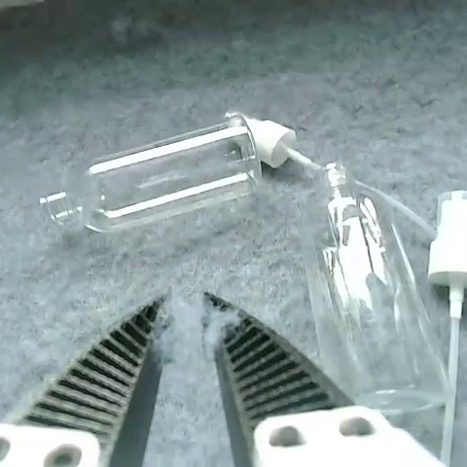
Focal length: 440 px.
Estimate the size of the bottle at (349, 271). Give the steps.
Physical size ≈ 12.1 cm
Opposite edges: (317, 179), (400, 413)
Size in the image = √((400 − 317)² + (413 − 179)²) = 248 px
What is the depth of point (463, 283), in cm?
18.7
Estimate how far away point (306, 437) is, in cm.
7.4
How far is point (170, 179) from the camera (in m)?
0.256
